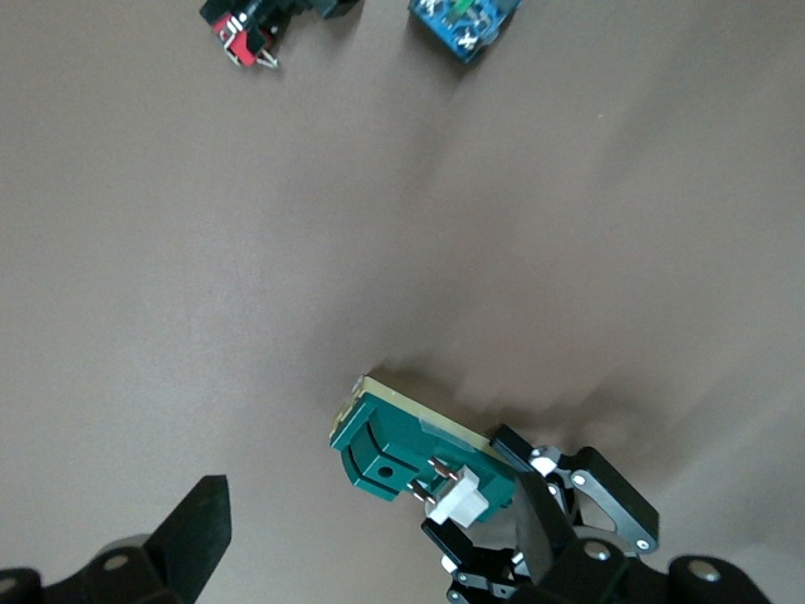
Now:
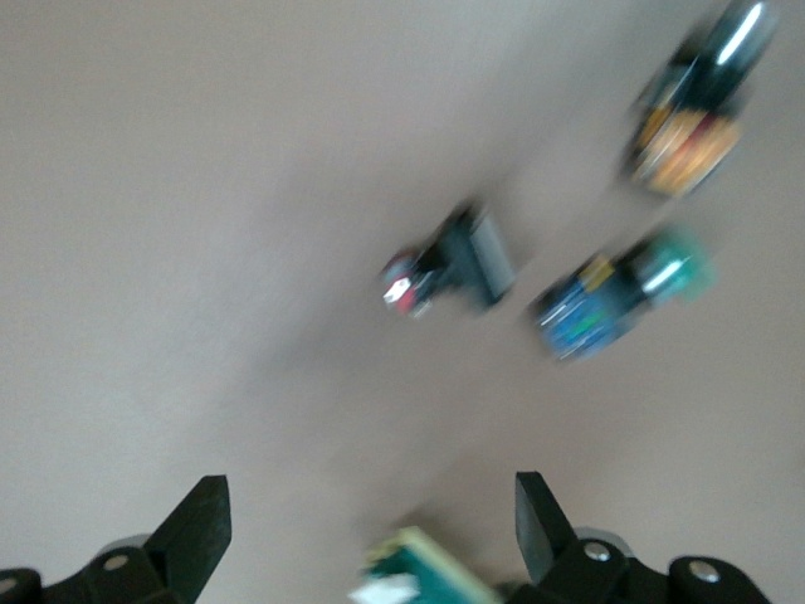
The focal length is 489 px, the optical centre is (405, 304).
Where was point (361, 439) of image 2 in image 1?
[274, 274]
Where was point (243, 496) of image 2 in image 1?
[174, 388]
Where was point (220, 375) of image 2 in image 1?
[86, 238]
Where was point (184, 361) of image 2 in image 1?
[38, 232]
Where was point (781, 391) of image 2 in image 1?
[770, 47]
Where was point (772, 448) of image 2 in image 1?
[777, 138]
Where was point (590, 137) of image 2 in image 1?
out of view
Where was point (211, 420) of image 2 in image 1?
[101, 301]
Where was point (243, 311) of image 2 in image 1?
[74, 140]
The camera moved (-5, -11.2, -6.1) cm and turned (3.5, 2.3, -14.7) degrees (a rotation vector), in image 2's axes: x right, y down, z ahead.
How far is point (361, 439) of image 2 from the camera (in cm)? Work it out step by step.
In image 1: (274, 274)
Lens distortion: small
Corrected for the turn = (274, 274) rotated by (-3.5, -2.3, 14.7) degrees = (262, 268)
Disparity in y = 268 - 439 = -171 px
Pixels from centre = 268 - 304 = -36 px
Depth = (focal length × move down - pixels from centre × move ahead) / disparity = (489 × (-11.2) - (-36) × (-6.1)) / (-171) = (-5476.8 - 219.6) / (-171) = -5696.4 / (-171) = 33.3 cm
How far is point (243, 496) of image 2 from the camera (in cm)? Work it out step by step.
In image 1: (174, 388)
Lens distortion: small
Corrected for the turn = (174, 388) rotated by (-3.5, -2.3, 14.7) degrees = (129, 355)
Disparity in y = 355 - 496 = -141 px
Pixels from centre = 355 - 304 = 51 px
Depth = (focal length × move down - pixels from centre × move ahead) / disparity = (489 × (-11.2) - 51 × (-6.1)) / (-141) = (-5476.8 - (-311.1)) / (-141) = -5165.7 / (-141) = 36.6 cm
